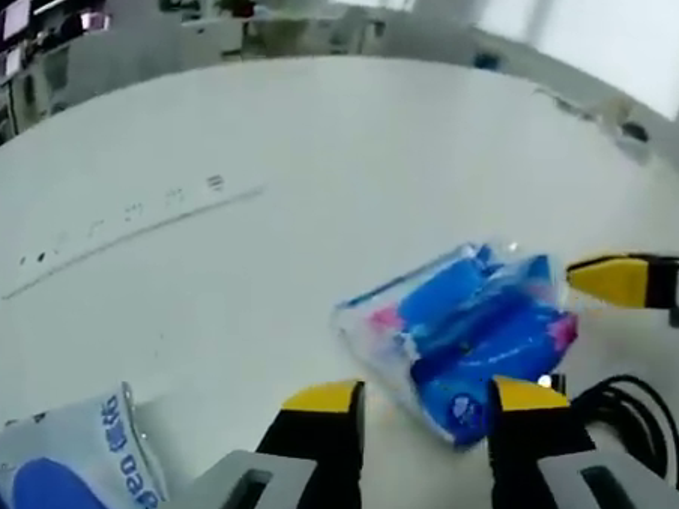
Query: camera to the white table at (253, 132) distance pls
Result: That's 36.8 centimetres.
Query: camera to point (437, 95) distance pls
Result: That's 59.1 centimetres.
Query: camera to point (448, 65) distance pls
Result: That's 97.6 centimetres.
Query: camera to point (582, 296) distance pls
Result: That's 20.9 centimetres.
